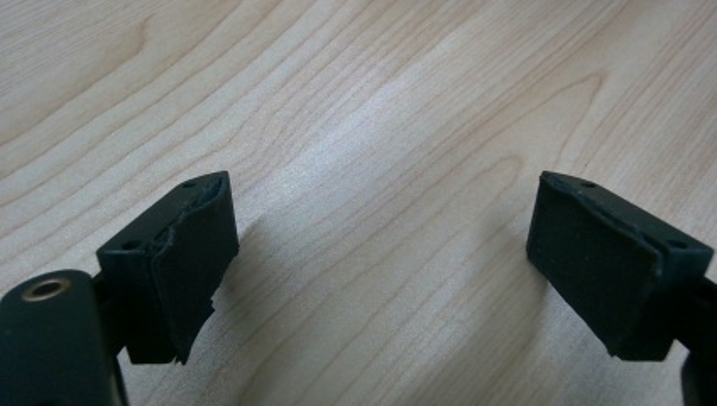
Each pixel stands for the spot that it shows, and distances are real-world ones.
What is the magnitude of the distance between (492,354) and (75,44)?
170mm

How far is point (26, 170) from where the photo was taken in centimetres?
11.0

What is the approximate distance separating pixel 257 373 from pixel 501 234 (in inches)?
2.97

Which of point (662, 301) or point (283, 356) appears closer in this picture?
point (662, 301)

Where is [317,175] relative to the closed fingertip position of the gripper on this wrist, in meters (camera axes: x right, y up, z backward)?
(-0.022, 0.011, 0.000)

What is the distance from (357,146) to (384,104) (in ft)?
0.062

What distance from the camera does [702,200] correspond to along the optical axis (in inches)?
4.37

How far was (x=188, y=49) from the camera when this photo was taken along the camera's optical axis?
0.427 feet

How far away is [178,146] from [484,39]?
4.47 inches

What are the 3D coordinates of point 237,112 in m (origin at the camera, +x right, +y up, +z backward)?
(-0.040, 0.030, -0.120)

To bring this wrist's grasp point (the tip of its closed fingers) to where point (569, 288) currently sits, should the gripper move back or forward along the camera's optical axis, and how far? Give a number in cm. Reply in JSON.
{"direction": "back", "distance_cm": 3.0}

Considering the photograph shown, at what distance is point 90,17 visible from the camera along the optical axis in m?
0.136

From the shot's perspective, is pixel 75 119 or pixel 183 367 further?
pixel 75 119

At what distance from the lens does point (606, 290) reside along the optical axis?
0.233 ft

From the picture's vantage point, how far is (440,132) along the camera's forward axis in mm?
119

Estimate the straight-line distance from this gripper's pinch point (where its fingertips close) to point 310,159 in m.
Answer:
0.029

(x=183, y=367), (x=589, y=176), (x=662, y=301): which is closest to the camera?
(x=662, y=301)

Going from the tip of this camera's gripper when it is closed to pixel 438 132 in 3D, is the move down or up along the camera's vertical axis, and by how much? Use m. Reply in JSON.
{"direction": "up", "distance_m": 0.025}

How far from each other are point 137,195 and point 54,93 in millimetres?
52

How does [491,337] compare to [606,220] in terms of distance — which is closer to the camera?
[606,220]

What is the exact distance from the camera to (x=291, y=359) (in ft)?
0.301

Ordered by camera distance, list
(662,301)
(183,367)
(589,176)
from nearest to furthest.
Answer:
(662,301), (183,367), (589,176)

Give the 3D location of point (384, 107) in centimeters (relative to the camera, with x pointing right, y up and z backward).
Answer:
(0.9, 3.2, -12.2)

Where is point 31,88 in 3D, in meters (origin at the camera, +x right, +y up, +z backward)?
(-0.110, 0.038, -0.122)

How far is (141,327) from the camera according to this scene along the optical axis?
0.063 m

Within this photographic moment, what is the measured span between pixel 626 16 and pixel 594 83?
0.133ft

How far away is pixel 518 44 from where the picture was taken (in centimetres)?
13.5
